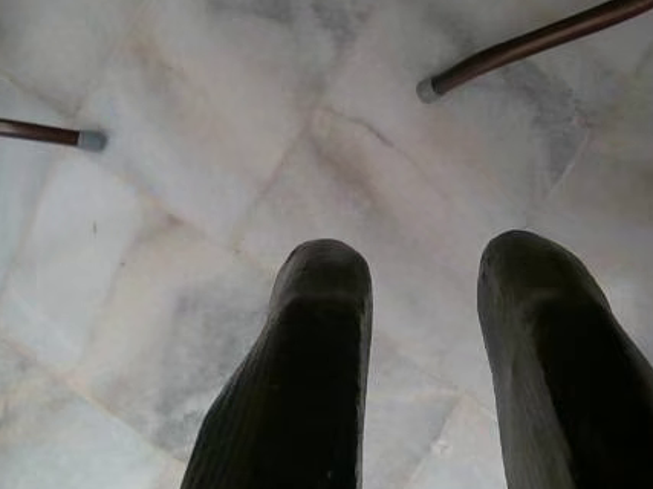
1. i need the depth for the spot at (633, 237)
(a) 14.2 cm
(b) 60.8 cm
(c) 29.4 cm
b
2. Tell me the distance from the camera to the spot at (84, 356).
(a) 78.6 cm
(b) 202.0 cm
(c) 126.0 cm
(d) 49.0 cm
a
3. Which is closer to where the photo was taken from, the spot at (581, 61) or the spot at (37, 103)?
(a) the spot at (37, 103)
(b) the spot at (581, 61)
b
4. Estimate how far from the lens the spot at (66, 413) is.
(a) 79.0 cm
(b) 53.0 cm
a
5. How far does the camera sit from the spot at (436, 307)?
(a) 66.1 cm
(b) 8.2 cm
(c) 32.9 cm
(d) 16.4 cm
a
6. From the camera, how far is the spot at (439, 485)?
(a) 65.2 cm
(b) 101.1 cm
a
